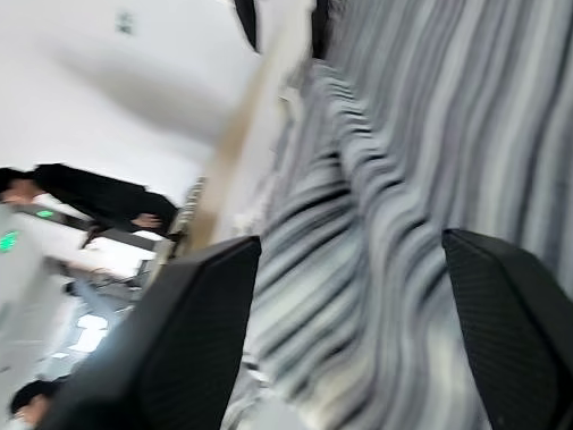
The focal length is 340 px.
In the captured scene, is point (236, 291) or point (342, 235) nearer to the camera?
point (236, 291)

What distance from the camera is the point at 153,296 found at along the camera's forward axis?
0.067 metres

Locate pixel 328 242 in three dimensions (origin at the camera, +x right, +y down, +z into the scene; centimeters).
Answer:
(2.3, 1.5, 18.2)

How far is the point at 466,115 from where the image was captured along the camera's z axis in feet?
0.480

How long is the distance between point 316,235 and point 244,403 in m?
0.123

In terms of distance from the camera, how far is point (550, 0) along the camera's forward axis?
0.421 ft

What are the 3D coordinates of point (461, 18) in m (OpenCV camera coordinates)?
(0.089, -0.100, 0.172)

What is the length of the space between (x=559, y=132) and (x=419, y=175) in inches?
2.33

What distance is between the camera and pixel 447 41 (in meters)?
0.176

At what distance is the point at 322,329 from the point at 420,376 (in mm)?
54

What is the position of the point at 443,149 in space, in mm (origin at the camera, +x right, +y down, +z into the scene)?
(72, -30, 152)

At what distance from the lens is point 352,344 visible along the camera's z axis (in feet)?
0.490

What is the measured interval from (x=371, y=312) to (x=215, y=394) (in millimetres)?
92

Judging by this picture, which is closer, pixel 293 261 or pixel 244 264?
pixel 244 264

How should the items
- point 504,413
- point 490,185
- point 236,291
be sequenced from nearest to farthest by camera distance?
point 504,413 < point 236,291 < point 490,185

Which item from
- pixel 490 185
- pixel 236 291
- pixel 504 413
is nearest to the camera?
pixel 504 413

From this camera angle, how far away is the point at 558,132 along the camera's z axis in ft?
0.352

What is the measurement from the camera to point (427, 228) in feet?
0.461

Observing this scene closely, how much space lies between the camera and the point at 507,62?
13.7 cm

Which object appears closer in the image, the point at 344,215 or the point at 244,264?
the point at 244,264

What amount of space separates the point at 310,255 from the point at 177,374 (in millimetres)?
125

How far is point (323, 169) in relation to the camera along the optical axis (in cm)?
21.2

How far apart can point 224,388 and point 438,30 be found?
0.202 m
